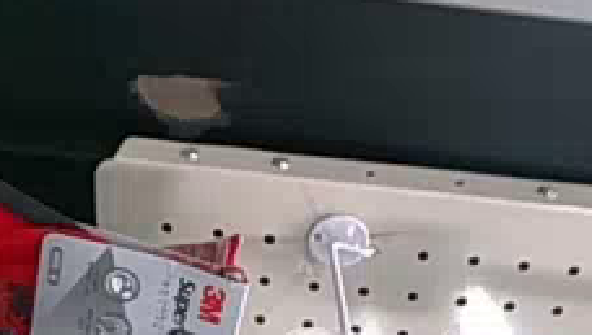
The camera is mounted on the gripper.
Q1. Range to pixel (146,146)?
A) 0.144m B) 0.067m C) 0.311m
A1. C

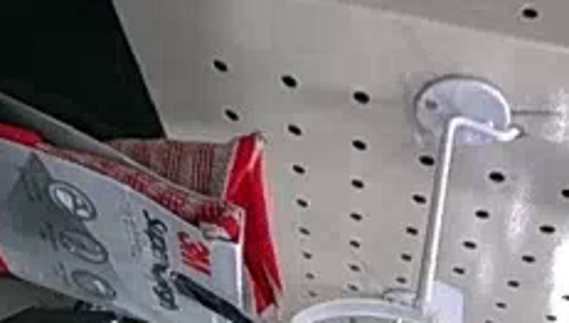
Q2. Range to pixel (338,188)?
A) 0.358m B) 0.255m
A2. B

